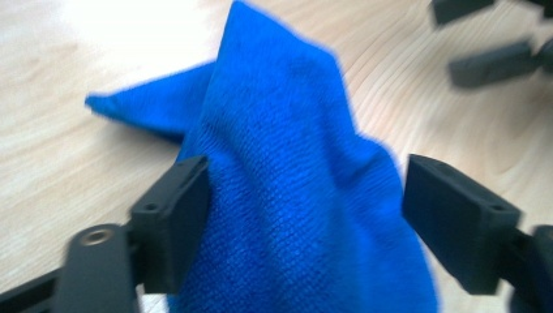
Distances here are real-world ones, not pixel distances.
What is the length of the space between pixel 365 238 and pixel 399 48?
0.20 meters

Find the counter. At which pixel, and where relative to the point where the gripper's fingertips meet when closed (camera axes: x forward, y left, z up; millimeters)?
[52, 163], offset (38, 130, 2)

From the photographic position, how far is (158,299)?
0.10 meters

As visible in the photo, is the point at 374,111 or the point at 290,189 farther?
the point at 374,111

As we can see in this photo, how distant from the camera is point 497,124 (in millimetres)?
209

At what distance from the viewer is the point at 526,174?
0.18 meters

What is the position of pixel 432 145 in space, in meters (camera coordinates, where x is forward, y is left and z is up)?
(0.189, -0.106, 0.007)

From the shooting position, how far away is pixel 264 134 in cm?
10.4

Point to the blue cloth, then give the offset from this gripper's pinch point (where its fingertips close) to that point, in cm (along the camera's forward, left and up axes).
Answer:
[294,196], offset (-0.9, 0.4, -0.8)

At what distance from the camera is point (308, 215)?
10.3cm

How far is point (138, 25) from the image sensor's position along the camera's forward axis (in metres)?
0.23

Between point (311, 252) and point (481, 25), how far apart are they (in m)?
0.34

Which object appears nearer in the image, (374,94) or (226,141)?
(226,141)

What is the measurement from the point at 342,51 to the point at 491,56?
0.339 feet

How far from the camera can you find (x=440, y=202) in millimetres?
79

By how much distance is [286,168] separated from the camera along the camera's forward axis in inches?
4.22

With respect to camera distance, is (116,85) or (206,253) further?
(116,85)

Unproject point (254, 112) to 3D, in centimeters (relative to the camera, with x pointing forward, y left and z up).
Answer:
(11.1, 0.8, 1.7)

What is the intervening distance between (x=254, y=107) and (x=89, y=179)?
0.10 m
